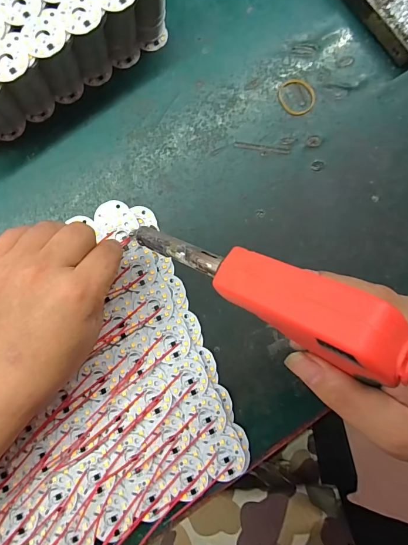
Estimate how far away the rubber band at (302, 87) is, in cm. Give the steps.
Edge pixels: (277, 97), (316, 97)
Real size ≈ 3.5 cm
Size in pixels = 316 - 277 = 39 px
Focal length ≈ 350 px
Depth = focal length × real size / size in pixels = 350 × 3.5 / 39 = 31.4 cm
